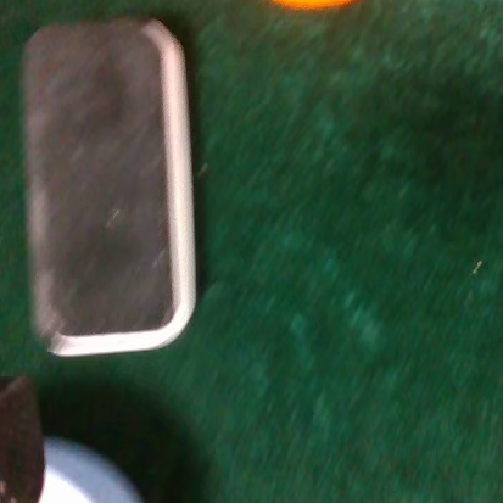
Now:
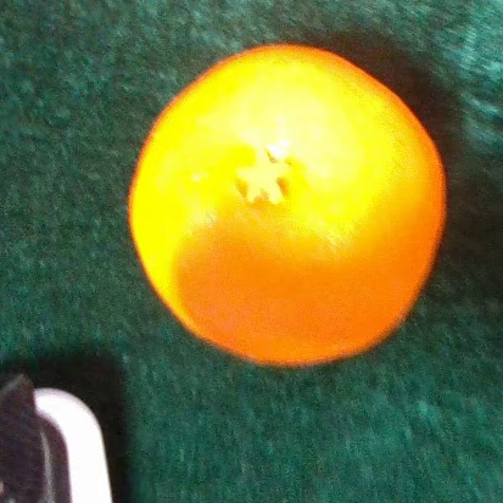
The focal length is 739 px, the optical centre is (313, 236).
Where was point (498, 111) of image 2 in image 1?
out of view
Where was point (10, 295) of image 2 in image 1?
out of view
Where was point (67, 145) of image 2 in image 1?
out of view
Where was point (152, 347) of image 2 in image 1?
[210, 24]
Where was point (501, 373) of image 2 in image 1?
[431, 45]
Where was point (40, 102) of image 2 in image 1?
out of view
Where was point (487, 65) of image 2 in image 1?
out of view
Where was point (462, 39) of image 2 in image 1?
out of view
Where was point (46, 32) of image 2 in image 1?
out of view
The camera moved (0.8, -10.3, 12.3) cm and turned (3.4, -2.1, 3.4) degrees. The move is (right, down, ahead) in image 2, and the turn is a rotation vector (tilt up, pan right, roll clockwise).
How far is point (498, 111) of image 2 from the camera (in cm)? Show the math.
In image 1: out of view, so can't triangulate
Depth: about 20.6 cm
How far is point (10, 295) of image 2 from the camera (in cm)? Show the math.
In image 1: out of view, so can't triangulate
Depth: about 21.7 cm
